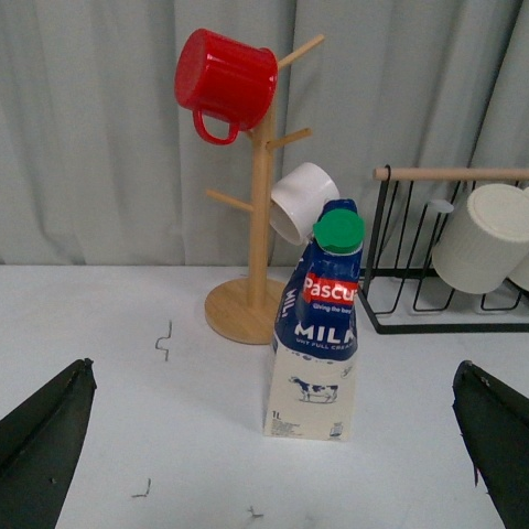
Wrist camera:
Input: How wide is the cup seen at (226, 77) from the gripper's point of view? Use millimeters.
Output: 90
